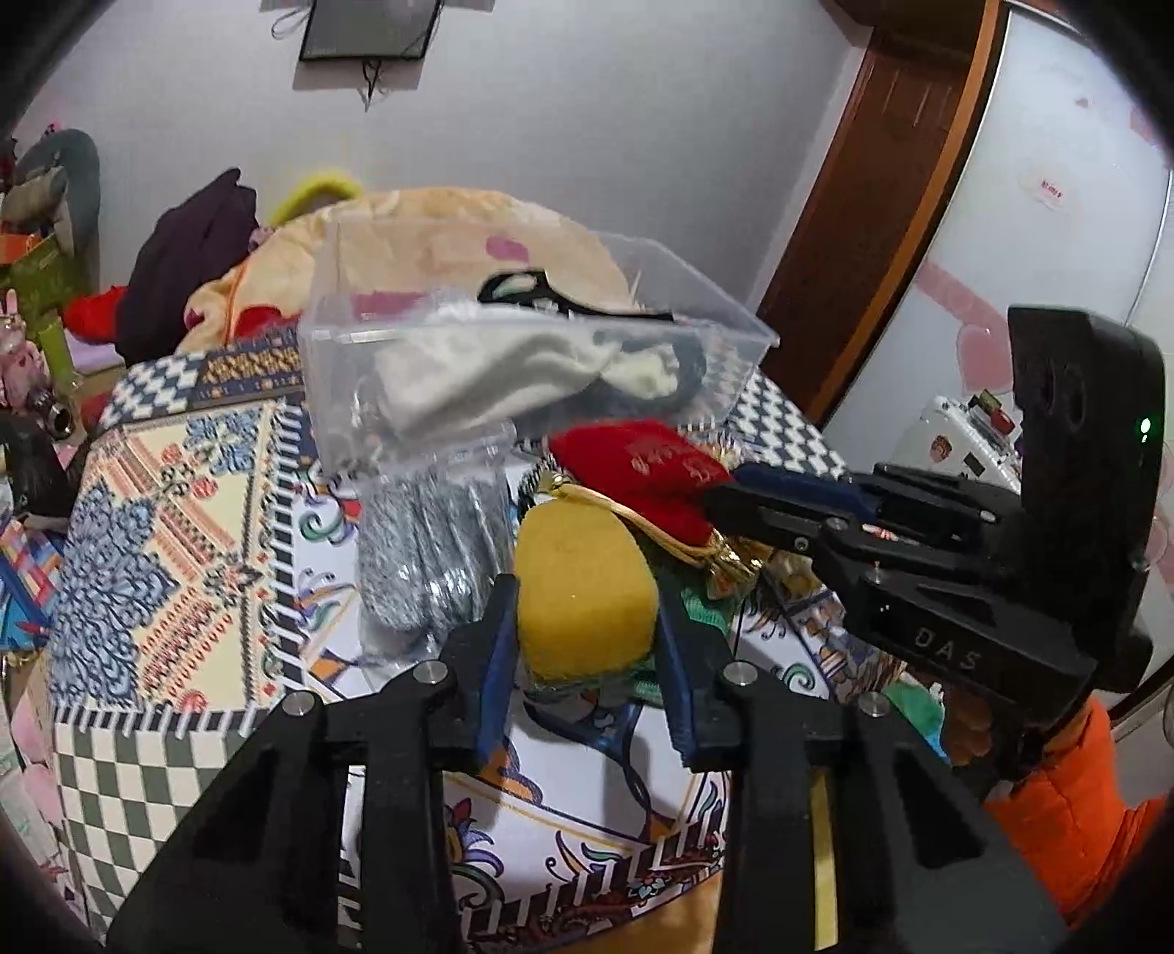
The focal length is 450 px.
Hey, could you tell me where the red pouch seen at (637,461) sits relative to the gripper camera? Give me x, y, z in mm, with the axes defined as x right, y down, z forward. (18, -4, 162)
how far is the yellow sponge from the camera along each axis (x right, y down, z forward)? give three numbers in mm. (0, 31, 105)
